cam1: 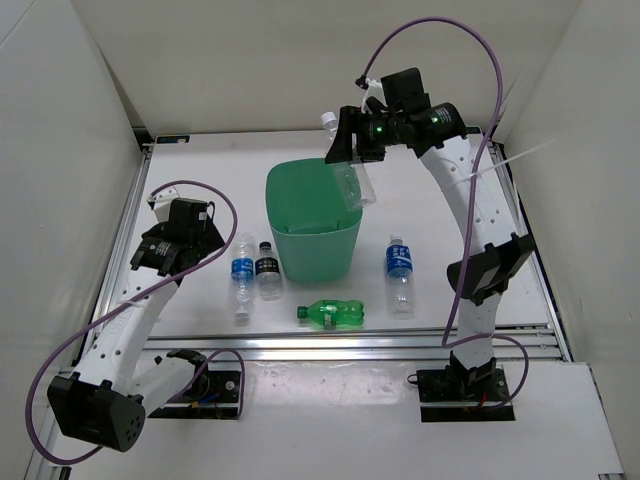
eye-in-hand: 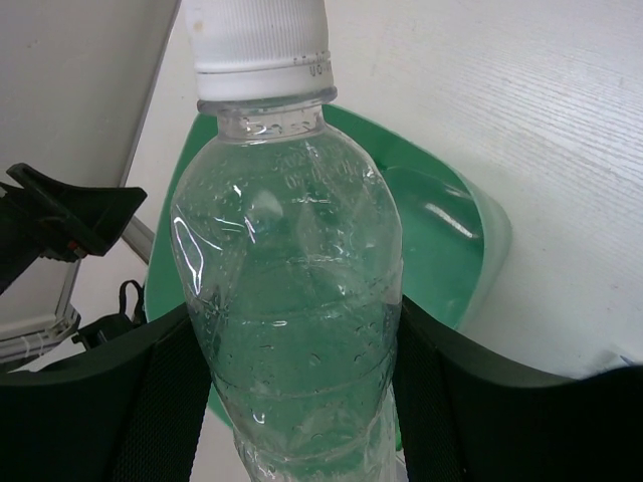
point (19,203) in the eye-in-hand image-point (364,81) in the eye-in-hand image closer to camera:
Point (19,203) in the eye-in-hand image.
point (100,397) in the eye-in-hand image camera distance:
0.07 metres.
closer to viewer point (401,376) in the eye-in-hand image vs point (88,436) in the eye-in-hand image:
Point (88,436) in the eye-in-hand image.
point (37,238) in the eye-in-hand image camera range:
0.35 metres.
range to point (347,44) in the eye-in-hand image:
0.47 metres.
